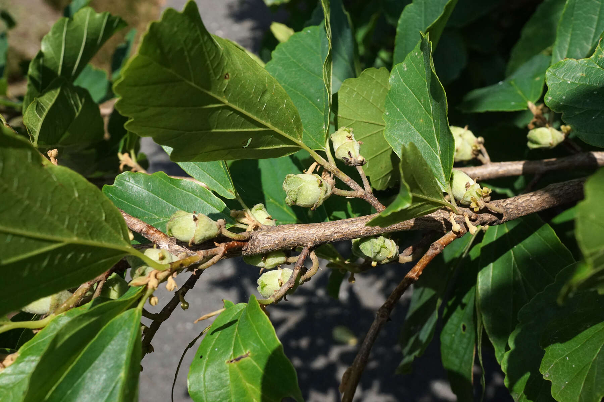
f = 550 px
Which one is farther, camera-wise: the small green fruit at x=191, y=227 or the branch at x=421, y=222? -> In terms of distance to the camera, between the small green fruit at x=191, y=227 and the branch at x=421, y=222 the larger belongs to the branch.
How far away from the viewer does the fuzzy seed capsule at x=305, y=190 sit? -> From the viewpoint of this photo, the fuzzy seed capsule at x=305, y=190 is 6.0 inches away.
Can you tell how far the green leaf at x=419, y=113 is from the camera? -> The range from the camera to the green leaf at x=419, y=113 is 6.5 inches.
